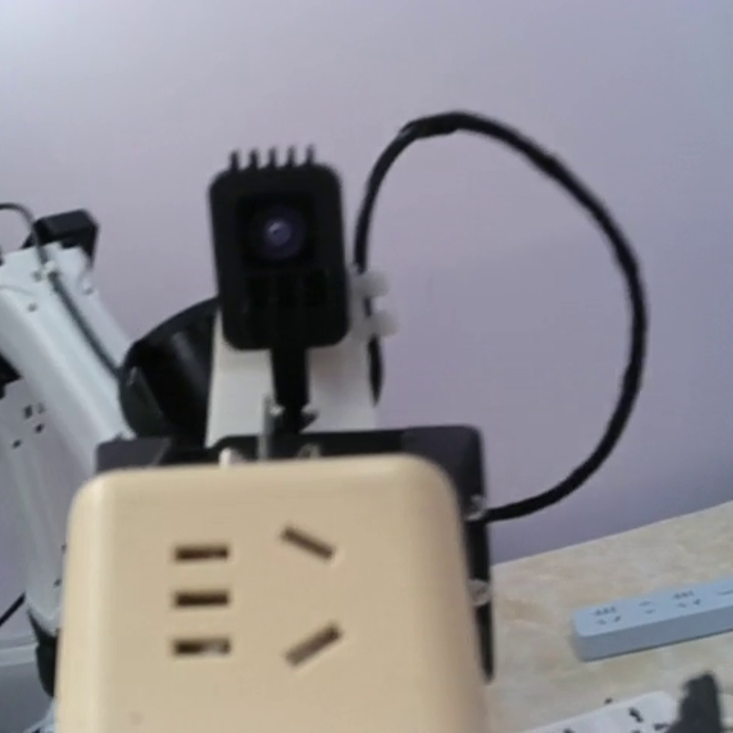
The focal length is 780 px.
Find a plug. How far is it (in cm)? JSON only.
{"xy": [278, 596], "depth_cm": 9.7}
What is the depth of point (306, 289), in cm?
20.3
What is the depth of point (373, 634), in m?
0.094
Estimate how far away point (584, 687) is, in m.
0.575
